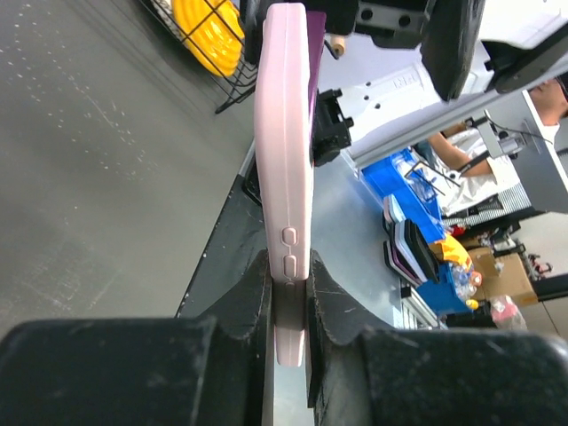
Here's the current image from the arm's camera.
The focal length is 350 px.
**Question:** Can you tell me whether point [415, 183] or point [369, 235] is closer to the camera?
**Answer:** point [369, 235]

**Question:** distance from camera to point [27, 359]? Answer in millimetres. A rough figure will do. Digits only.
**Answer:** 32

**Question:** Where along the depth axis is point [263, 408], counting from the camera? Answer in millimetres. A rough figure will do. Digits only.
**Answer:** 77

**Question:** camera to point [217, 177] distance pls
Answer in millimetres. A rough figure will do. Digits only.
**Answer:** 466

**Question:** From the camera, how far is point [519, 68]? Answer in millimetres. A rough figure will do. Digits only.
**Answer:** 410

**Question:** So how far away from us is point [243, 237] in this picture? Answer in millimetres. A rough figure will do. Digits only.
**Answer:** 460

